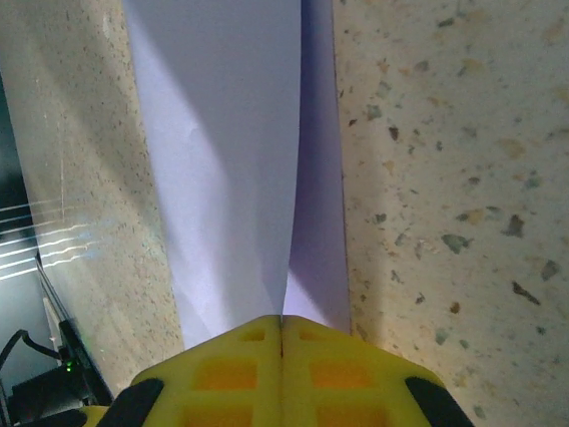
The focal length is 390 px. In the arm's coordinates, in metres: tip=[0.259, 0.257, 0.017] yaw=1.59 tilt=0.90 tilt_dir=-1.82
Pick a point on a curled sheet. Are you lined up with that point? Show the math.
Curled sheet: at (213, 20)
Where the gripper would land if it went straight down: (310, 322)
Gap right in the picture ≈ -0.034 m
Gap up in the picture ≈ 0.076 m
Picture right, in the arm's axes = (cos(yaw), sin(yaw)) = (cos(1.59), sin(1.59)) = (-0.019, 1.000)
Picture up, in the arm's axes = (-sin(yaw), cos(yaw)) = (-1.000, -0.019)
Move = gap right × picture right + gap up × picture up = -0.034 × (-0.019, 1.000) + 0.076 × (-1.000, -0.019) = (-0.075, -0.035) m
Goal = tip + move = (0.259, 0.257) + (-0.075, -0.035) = (0.184, 0.222) m
Length of the move = √((-0.075)² + (-0.035)²) = 0.083 m
Lined up (within 0.02 m)? 0.083 ≥ 0.02, so no
